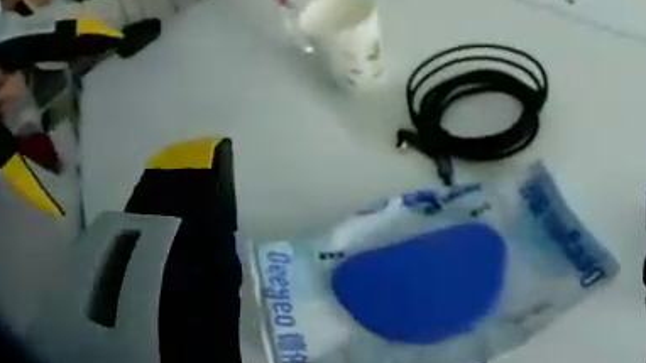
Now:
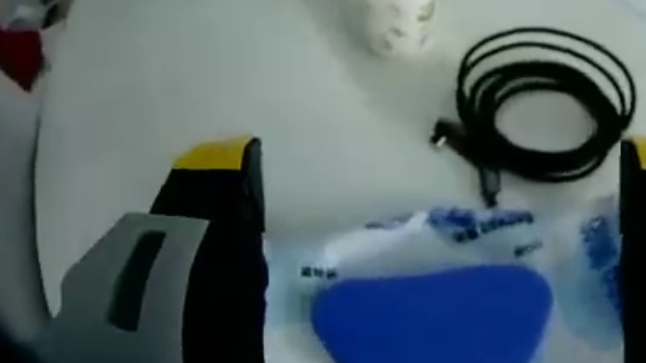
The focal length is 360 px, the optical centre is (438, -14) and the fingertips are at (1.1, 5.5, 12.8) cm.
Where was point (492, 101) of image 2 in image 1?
[437, 109]
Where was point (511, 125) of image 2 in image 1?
[454, 123]
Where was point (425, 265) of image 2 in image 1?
[406, 235]
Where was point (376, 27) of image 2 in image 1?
[338, 70]
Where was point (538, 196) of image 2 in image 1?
[483, 171]
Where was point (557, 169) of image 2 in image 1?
[497, 149]
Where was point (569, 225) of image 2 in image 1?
[510, 187]
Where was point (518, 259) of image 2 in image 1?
[473, 219]
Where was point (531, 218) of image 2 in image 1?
[480, 187]
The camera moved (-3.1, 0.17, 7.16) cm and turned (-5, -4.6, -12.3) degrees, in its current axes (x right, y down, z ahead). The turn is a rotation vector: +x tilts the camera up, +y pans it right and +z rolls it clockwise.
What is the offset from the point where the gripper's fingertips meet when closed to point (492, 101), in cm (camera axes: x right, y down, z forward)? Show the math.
In image 1: (437, 109)
Lens distortion: too large to triangulate
Depth ≈ 21.3 cm
Right of the camera ≈ 3.3 cm
Down from the camera ≈ 7.1 cm
Offset = (right, down, depth) - fingertips = (3.3, 7.1, 21.3) - (1.1, 5.5, 12.8) = (2.2, 1.6, 8.5) cm
If I closed now, would that point be between the fingertips? no
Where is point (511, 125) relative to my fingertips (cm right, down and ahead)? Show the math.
In image 1: (454, 123)
Lens distortion: too large to triangulate
Depth ≈ 21.3 cm
Right of the camera ≈ 4.7 cm
Down from the camera ≈ 8.8 cm
Offset = (right, down, depth) - fingertips = (4.7, 8.8, 21.3) - (1.1, 5.5, 12.8) = (3.6, 3.3, 8.5) cm
If I closed now, would that point be between the fingertips? no
